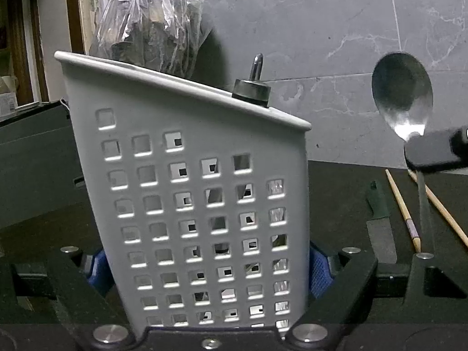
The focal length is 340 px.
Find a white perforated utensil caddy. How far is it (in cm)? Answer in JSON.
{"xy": [196, 175], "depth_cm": 9.8}
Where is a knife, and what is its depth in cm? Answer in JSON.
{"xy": [380, 226], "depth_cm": 29.9}
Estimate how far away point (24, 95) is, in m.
1.663
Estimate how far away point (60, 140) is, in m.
1.075
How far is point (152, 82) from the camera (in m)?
0.090
